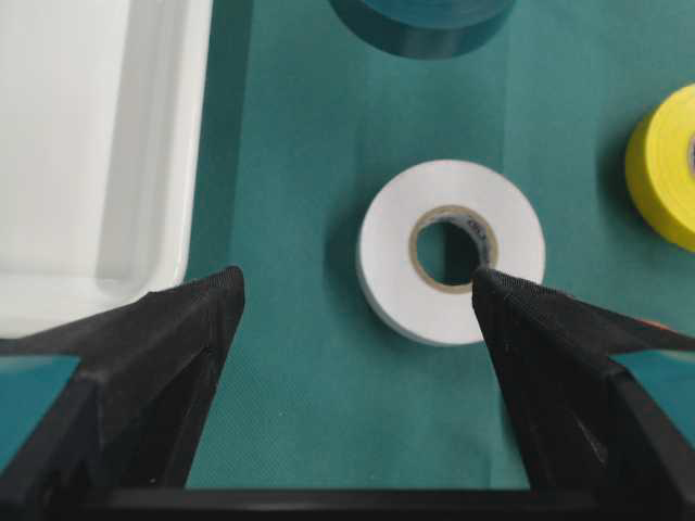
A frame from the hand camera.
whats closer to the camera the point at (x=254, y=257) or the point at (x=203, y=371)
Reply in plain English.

The point at (x=203, y=371) is the nearer one.

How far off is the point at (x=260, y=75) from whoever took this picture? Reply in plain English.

That's 30.1 centimetres.

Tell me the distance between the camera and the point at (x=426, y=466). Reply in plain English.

It's about 27.6 centimetres away.

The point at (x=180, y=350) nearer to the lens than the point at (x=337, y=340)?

yep

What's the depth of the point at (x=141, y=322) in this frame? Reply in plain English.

Around 11.9 centimetres.

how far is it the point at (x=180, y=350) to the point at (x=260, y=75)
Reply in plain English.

It comes to 19.9 centimetres.

